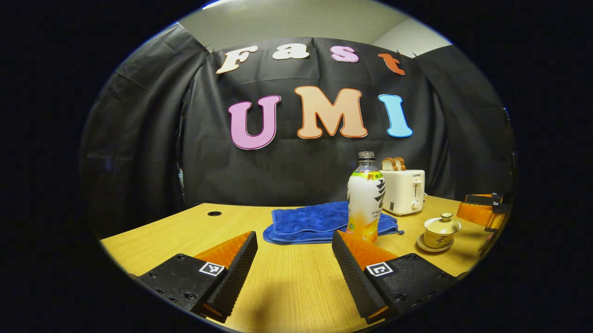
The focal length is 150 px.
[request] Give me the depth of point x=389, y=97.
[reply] 69.6 centimetres
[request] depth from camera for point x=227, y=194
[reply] 69.2 centimetres
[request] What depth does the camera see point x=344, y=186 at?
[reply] 70.4 centimetres
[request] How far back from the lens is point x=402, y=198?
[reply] 39.7 centimetres
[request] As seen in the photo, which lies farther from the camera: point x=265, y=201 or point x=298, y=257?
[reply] Point x=265, y=201
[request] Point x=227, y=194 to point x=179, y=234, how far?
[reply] 44.8 centimetres
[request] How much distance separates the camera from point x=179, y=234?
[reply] 25.0 centimetres
